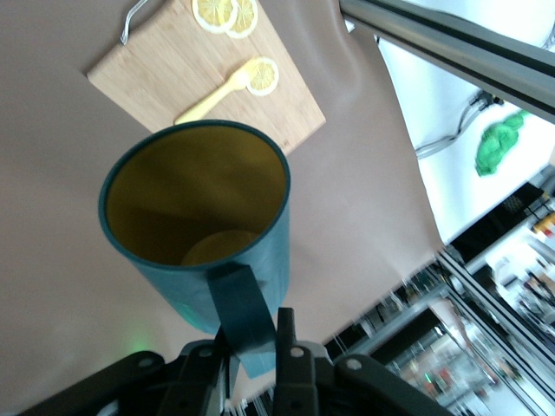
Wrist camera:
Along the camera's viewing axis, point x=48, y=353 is 73 cm out.
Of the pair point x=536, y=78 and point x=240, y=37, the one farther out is point x=240, y=37.
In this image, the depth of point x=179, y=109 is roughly 50 cm.
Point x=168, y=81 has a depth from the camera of 47 cm.
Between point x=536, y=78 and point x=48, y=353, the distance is 97 cm.
